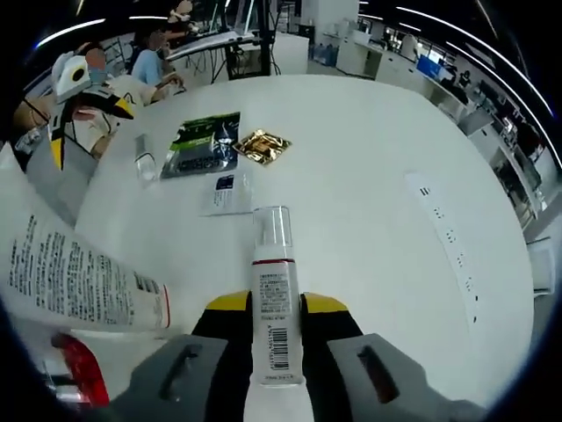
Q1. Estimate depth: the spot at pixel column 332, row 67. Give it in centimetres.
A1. That's 274.2 cm.

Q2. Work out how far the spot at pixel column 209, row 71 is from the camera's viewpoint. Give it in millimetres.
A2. About 1193 mm.

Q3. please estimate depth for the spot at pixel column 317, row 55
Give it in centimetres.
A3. Looks like 276.9 cm.

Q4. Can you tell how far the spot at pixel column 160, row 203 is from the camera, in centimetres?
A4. The spot at pixel column 160, row 203 sits about 20.7 cm away.

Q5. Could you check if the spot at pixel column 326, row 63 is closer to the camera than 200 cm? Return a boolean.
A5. false

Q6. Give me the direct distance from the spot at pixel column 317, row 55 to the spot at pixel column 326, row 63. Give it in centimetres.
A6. Somewhere around 33.7 cm.

